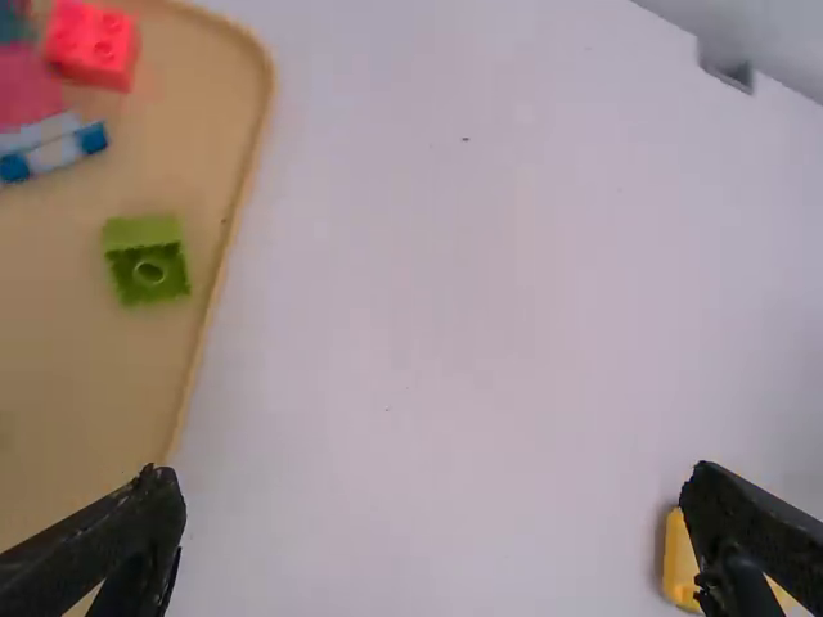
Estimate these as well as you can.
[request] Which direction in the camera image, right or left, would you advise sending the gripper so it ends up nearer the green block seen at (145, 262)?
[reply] left
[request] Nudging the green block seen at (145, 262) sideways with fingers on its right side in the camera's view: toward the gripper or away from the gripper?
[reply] away from the gripper
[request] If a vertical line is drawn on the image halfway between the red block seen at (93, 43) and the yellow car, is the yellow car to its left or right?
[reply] right
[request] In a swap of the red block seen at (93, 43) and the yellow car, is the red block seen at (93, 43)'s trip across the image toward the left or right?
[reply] right
